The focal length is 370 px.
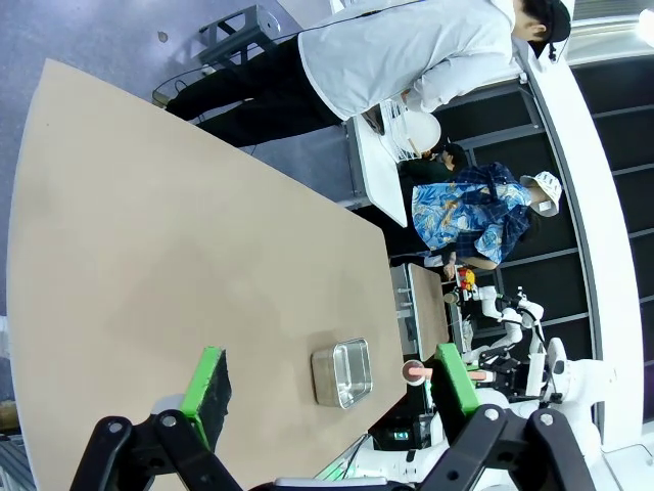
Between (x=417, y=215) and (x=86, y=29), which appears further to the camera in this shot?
(x=417, y=215)

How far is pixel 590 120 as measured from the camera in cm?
361.6

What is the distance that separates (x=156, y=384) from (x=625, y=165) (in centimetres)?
508.0

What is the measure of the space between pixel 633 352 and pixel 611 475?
143.5 cm

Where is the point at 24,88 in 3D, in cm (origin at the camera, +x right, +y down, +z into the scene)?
(-100.1, -54.0, 85.1)

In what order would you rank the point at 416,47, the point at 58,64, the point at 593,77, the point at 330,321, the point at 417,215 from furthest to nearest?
1. the point at 593,77
2. the point at 417,215
3. the point at 416,47
4. the point at 330,321
5. the point at 58,64

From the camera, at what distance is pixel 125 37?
1279 millimetres

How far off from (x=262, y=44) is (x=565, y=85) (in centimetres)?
410.6

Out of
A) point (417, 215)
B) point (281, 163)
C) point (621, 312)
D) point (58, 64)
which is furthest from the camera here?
point (621, 312)

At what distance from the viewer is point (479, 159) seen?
4.502 m

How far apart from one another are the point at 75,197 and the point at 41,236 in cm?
5.8

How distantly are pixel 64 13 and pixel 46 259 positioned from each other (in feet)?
4.581

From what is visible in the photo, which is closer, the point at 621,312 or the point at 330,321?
the point at 330,321

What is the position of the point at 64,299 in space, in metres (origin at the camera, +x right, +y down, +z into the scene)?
(-0.246, 0.045, 0.289)

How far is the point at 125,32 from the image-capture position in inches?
50.43

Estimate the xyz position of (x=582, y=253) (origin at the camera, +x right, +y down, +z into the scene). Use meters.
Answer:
(3.094, 0.021, 3.735)

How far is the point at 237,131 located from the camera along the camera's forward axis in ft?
3.951

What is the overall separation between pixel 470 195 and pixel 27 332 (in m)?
1.984

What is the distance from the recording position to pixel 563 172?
388.8 centimetres

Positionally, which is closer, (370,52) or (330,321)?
(330,321)

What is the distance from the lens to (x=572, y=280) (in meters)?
3.815

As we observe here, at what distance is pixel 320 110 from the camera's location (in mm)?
1117

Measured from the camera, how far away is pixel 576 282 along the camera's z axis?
12.429 ft
